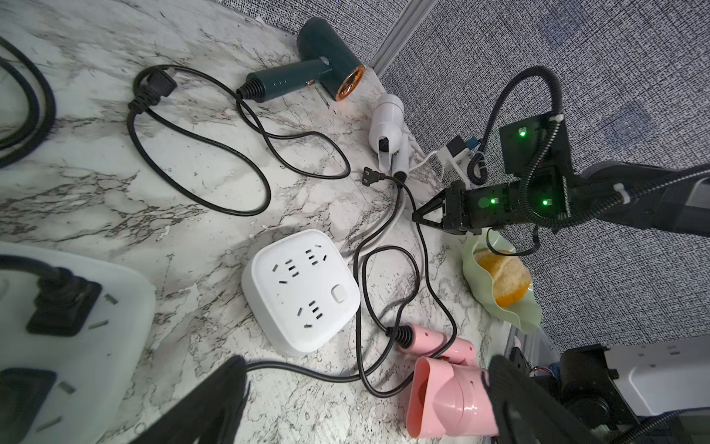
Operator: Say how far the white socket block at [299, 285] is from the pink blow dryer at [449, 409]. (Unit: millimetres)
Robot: ~189 mm
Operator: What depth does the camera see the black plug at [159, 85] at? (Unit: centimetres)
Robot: ~23.2 cm
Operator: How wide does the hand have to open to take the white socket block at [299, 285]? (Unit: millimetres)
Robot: ~97 mm
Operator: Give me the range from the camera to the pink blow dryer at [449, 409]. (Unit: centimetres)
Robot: ~24.7 cm
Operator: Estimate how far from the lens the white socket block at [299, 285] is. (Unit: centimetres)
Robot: ~22.1 cm
